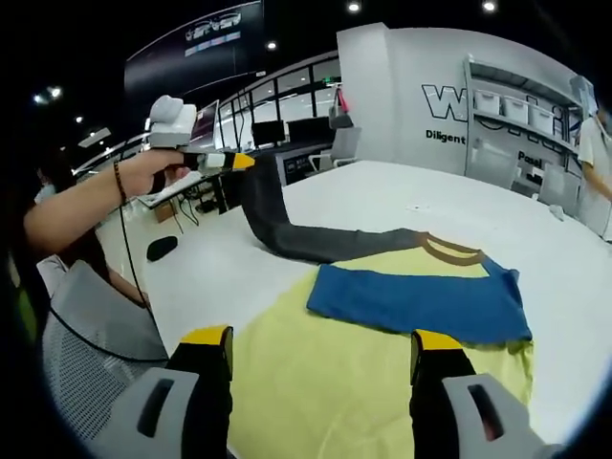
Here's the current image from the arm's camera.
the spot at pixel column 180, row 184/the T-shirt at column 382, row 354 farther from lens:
The spot at pixel column 180, row 184.
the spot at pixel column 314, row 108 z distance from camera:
131.6 inches.
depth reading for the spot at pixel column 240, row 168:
12.1 inches.
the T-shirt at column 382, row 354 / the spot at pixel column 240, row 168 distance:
13.2 inches.
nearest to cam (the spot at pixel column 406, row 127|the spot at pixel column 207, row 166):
The spot at pixel column 207, row 166.
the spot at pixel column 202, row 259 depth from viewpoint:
14.6 inches.
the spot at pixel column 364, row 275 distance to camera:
11.3 inches.
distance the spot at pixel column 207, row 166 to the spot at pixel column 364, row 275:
11.0 inches.
